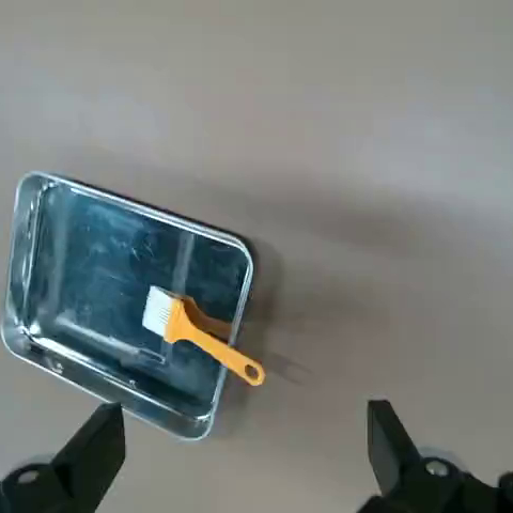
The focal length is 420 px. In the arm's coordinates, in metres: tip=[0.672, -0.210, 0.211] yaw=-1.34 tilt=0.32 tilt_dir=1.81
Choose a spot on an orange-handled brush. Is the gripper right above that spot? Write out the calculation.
Orange-handled brush: pixel (165, 317)
Where the gripper would land: (341, 294)
Offset right in the picture: about -0.171 m
Offset up in the picture: about -0.033 m
Picture right, in the arm's axes = (cos(yaw), sin(yaw)) = (cos(-1.34), sin(-1.34)) = (0.229, -0.973)
Picture up, in the arm's axes = (-sin(yaw), cos(yaw)) = (0.973, 0.229)
Move = offset right * picture right + offset up * picture up = -0.171 * (0.229, -0.973) + (-0.033) * (0.973, 0.229) = (-0.071, 0.159) m
Goal = tip + move = (0.672, -0.210) + (-0.071, 0.159) = (0.601, -0.051) m
Distance to move = sqrt((-0.071)^2 + 0.159^2) = 0.174 m
Lined up (within 0.02 m)? 0.174 >= 0.02, so no
